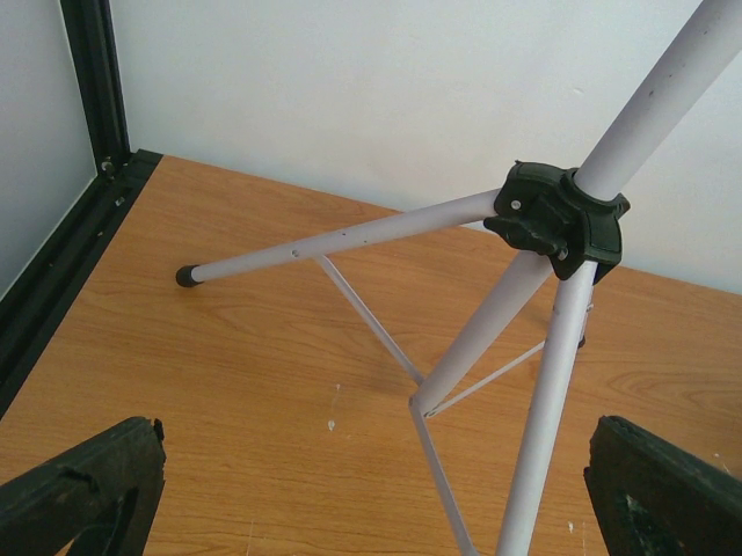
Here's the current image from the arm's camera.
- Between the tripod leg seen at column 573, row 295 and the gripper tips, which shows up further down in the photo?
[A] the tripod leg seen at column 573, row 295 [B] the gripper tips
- B
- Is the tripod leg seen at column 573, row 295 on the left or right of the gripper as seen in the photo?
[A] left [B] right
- B
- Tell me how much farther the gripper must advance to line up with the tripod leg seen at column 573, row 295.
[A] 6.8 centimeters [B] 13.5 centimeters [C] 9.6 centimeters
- C
